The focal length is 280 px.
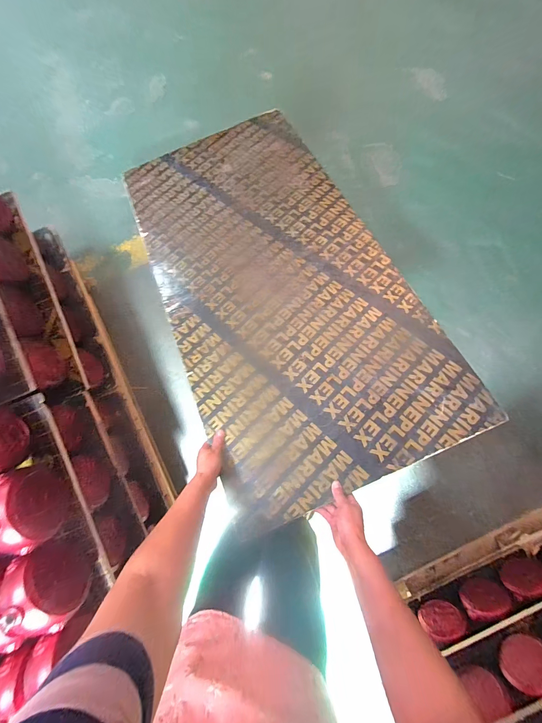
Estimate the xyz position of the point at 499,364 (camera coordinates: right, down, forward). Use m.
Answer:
(0.910, 0.010, 1.124)

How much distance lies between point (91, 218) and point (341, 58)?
3.892 feet

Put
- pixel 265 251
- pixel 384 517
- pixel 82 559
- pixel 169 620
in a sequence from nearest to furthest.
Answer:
pixel 169 620 → pixel 82 559 → pixel 265 251 → pixel 384 517

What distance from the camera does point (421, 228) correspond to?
1148mm

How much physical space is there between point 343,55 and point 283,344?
1295 millimetres

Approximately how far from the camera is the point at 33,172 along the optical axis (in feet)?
3.566

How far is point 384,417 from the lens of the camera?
0.608 metres

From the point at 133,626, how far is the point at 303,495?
0.351 meters

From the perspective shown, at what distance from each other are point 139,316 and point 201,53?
1.097 metres

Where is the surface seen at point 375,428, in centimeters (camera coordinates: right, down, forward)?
(22.3, 14.4, 60.3)

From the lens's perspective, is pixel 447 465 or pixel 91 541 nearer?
pixel 91 541

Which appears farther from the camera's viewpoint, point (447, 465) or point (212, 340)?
point (447, 465)

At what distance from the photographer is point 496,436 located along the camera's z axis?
116.9cm

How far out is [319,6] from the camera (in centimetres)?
107.4

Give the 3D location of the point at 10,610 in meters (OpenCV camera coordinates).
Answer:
(-0.406, 0.387, 0.439)

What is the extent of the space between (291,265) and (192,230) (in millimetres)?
332

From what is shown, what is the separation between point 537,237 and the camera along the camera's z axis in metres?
1.187

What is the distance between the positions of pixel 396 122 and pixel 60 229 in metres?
1.402

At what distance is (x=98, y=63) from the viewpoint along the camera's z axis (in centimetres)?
110.0

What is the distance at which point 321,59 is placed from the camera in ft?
3.760

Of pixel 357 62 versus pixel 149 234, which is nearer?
pixel 149 234

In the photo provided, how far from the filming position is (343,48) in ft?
3.680

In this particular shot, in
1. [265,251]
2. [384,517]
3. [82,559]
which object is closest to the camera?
[82,559]
